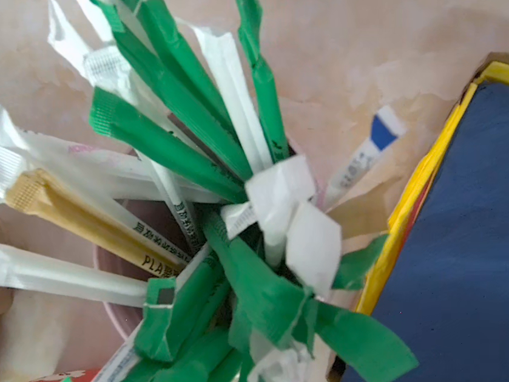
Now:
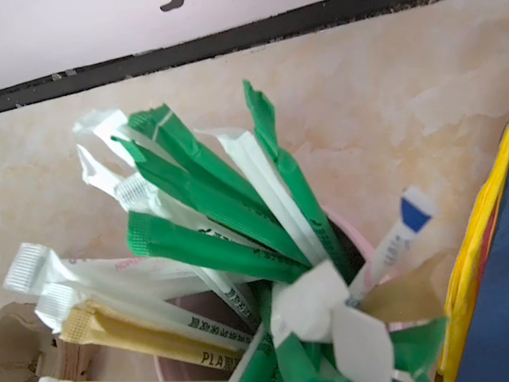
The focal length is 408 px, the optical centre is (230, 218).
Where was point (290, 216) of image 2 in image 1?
[252, 136]
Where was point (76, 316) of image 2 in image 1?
[24, 183]
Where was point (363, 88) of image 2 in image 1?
[334, 45]
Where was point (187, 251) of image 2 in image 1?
[148, 145]
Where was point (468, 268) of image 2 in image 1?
[395, 230]
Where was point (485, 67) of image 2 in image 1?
[447, 51]
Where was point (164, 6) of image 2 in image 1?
out of view
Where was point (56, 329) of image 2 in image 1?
out of view
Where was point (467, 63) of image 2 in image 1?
[432, 43]
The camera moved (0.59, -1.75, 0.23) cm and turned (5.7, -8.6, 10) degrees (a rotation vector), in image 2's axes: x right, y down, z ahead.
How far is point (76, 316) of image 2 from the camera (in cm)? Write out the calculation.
Match in image 1: (24, 183)
Lens distortion: small, but non-square pixels can throw off triangulation
Estimated depth ≈ 14.1 cm
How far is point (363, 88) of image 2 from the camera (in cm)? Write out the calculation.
Match in image 1: (334, 45)
Lens distortion: small, but non-square pixels can throw off triangulation
Estimated depth ≈ 31.8 cm
